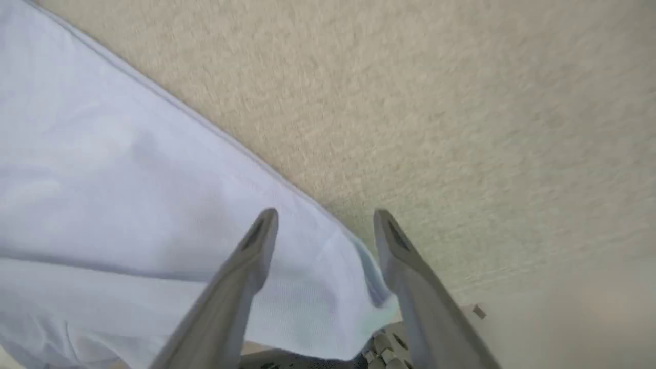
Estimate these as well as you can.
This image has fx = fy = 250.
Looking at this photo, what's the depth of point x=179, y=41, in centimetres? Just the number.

18.3

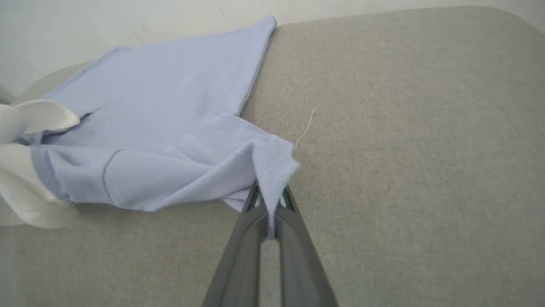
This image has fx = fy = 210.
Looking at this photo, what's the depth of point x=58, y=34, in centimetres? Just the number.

59.8

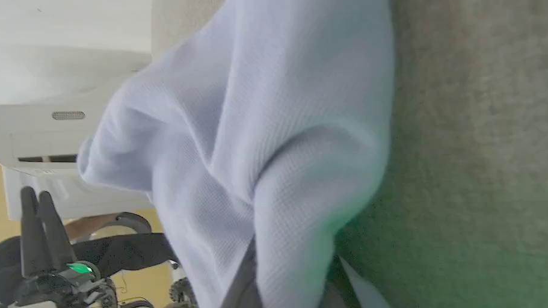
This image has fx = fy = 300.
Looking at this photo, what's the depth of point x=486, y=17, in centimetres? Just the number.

6.7

